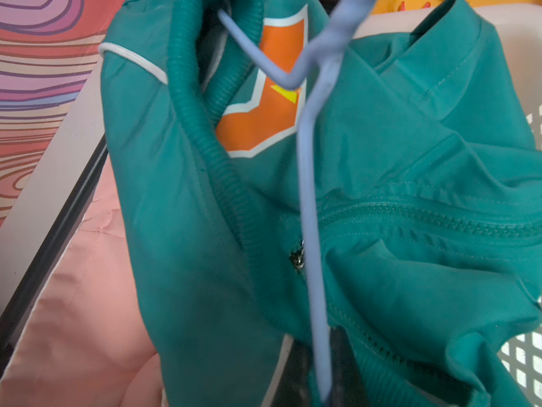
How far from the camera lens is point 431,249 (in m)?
0.100

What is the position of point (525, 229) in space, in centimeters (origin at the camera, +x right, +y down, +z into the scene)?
(10.0, 1.0, 9.3)

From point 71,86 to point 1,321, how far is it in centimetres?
35.5

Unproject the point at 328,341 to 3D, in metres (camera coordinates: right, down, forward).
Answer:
(0.016, 0.035, 0.075)

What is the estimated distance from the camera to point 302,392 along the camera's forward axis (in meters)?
0.066

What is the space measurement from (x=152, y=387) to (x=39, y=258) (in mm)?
321

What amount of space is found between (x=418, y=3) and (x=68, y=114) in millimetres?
553

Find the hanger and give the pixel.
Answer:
(310,200)

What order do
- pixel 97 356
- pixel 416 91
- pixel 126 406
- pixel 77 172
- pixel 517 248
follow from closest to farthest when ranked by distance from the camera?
pixel 517 248, pixel 416 91, pixel 126 406, pixel 97 356, pixel 77 172

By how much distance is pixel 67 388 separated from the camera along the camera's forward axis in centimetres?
17.2

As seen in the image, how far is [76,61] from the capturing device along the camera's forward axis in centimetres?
52.8

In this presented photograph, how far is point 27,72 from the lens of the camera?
494 mm

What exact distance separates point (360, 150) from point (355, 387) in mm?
78

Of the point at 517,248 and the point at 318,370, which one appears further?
the point at 517,248

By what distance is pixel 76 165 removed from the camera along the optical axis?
46.6cm

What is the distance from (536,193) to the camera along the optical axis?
96mm

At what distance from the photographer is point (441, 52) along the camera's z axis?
0.111 m

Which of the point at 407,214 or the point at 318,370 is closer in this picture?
the point at 318,370
